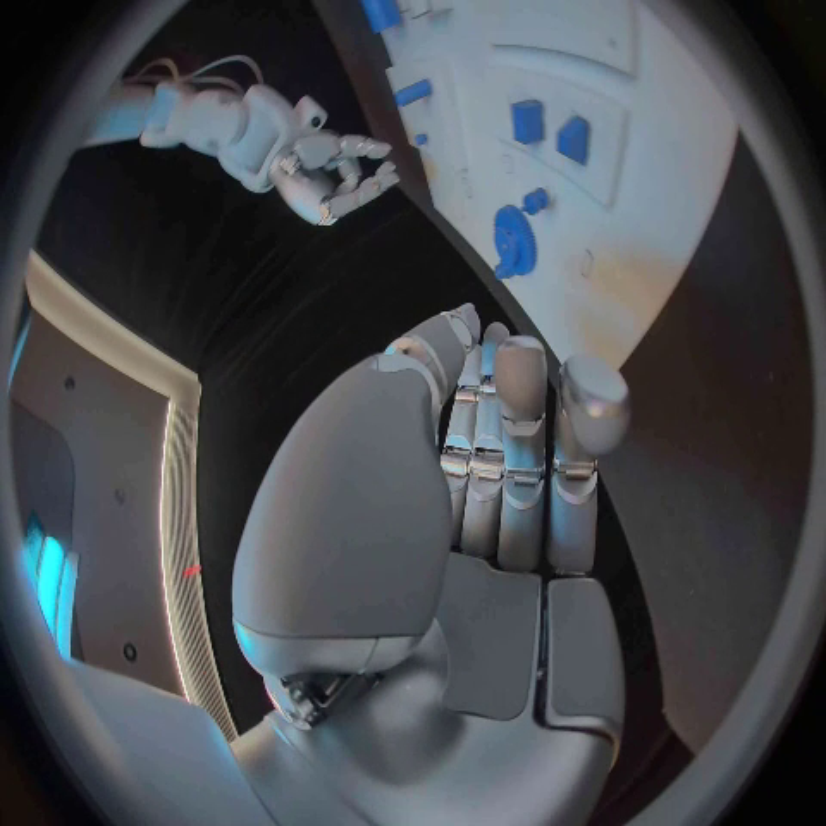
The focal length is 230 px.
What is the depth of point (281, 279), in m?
1.213
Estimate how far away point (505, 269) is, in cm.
24.1
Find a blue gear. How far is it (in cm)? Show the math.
Pixel: (515, 240)
Endpoints: (515, 207), (515, 274)
Size in the image = 274 - 207 = 67 px
True size ~ 5.7 cm
Depth = focal length * true size / size in the image = 230 * 5.7 / 67 = 19.6 cm
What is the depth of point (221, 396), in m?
1.225
